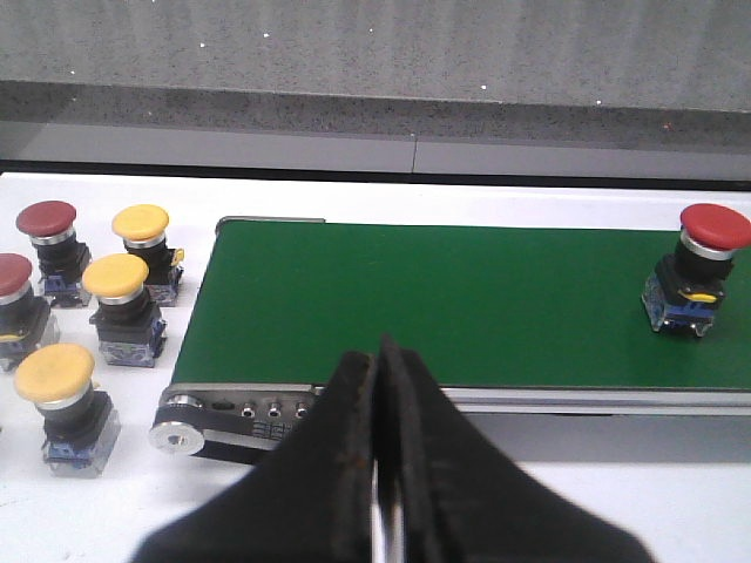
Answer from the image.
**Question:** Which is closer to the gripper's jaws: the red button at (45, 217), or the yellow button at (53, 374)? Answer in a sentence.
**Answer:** Comparing distances from the fingertips to the red button at (45, 217) and to the yellow button at (53, 374), the shorter one belongs to the yellow button.

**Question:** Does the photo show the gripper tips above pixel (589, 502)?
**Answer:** Yes.

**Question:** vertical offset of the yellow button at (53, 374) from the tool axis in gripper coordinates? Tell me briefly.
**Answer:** Move 93 mm down.

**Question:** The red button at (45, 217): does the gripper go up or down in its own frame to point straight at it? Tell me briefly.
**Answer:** Shift down.

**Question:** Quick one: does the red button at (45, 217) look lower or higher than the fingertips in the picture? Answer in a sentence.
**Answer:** The red button at (45, 217) is higher in the picture.

